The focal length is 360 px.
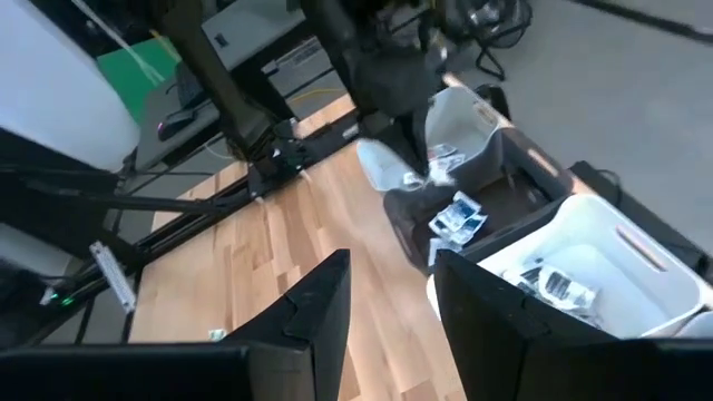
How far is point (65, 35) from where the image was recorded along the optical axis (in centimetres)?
298.3

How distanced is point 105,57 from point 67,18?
1.194 feet

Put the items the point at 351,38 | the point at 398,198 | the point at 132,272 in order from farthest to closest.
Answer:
the point at 132,272 > the point at 398,198 > the point at 351,38

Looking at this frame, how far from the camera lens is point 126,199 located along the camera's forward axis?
0.676 m

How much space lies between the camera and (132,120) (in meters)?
3.388

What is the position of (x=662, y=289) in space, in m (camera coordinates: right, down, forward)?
(0.267, 0.079, 0.318)

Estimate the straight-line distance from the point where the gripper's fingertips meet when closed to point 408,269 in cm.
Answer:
39.5

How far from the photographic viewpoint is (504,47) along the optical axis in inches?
84.21

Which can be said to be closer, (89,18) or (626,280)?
(626,280)

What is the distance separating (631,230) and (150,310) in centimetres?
76.0

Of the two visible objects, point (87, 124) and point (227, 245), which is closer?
point (227, 245)

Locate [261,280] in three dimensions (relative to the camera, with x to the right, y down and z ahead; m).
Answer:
(-0.170, 0.134, 0.603)

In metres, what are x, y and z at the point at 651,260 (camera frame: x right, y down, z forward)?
(0.257, 0.053, 0.317)

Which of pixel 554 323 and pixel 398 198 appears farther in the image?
pixel 398 198

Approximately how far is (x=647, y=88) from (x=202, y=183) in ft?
5.935

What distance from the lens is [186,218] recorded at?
79.6 centimetres

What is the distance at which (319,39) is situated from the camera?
1.061 ft

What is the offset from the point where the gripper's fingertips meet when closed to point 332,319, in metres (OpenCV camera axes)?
(-0.017, 0.006, -0.035)

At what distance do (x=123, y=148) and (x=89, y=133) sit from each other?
0.295 metres

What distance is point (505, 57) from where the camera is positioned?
211.4 centimetres

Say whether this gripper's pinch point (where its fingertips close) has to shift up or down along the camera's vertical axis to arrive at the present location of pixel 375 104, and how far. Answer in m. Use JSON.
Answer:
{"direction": "up", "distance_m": 0.105}

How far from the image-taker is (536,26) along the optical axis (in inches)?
85.21

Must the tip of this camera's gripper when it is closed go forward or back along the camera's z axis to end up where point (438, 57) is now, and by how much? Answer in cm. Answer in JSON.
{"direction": "forward", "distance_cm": 18.8}

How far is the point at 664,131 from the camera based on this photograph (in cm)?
137.9

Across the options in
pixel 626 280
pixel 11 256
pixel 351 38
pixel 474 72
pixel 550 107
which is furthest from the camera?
pixel 11 256

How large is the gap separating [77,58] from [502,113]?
12.056 feet

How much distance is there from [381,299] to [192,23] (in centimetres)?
45.0
